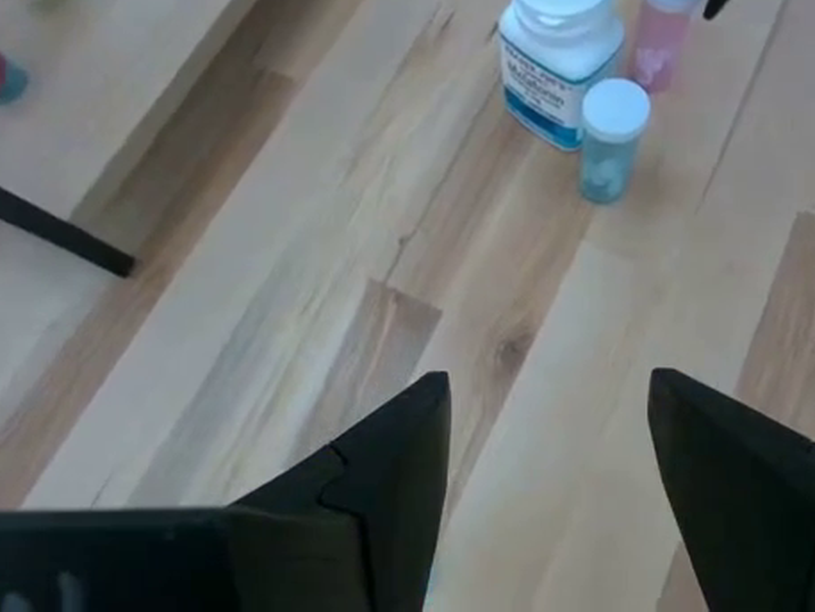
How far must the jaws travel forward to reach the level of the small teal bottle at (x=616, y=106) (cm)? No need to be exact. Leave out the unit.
14
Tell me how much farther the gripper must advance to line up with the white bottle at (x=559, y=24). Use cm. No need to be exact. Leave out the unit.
14
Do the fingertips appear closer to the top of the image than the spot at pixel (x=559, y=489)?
yes
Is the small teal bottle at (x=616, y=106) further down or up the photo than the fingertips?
up
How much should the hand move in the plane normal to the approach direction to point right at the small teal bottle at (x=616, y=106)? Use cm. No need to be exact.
4 right, 5 up
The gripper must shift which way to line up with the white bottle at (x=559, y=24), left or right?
right
